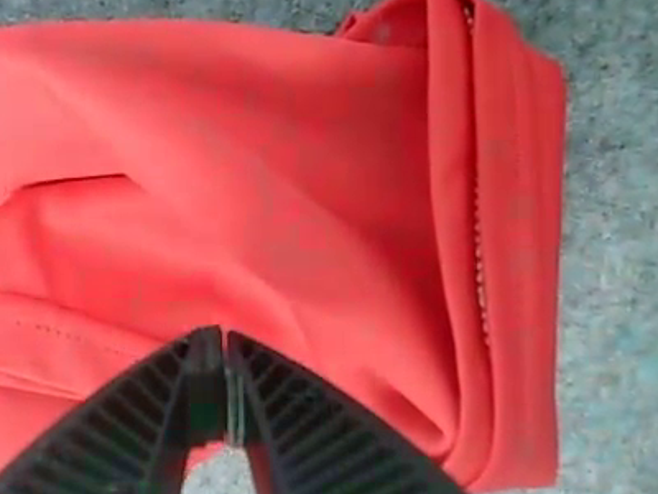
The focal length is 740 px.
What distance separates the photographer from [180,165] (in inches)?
5.42

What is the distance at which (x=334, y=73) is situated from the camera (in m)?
0.16

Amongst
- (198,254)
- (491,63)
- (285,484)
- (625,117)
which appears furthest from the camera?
(625,117)

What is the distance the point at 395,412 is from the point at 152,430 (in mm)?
66

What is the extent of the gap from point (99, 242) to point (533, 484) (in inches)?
4.19

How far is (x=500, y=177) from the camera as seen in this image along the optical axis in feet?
0.48

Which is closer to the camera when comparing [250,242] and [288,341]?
[250,242]

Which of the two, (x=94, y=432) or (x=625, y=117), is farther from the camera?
(x=625, y=117)

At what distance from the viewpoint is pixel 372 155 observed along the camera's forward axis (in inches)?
6.46

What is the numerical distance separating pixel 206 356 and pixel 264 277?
0.03 meters

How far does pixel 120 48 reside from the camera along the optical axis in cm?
14.9

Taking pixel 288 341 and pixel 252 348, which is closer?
pixel 252 348

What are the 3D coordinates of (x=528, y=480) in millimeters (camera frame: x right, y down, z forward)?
(40, 46, 154)

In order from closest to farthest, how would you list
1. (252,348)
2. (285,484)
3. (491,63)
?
(285,484), (252,348), (491,63)

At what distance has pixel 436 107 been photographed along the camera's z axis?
0.14m

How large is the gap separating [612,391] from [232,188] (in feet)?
0.48

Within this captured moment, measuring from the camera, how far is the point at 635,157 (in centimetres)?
20.4

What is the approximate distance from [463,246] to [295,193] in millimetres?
33

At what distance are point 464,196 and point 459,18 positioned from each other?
0.119 feet

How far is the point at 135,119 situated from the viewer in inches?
5.31

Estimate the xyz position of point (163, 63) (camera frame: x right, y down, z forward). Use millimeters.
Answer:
(-36, -40, 159)

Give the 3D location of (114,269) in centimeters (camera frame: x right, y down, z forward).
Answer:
(-4.9, 0.5, 16.7)

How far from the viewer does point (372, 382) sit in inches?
6.42
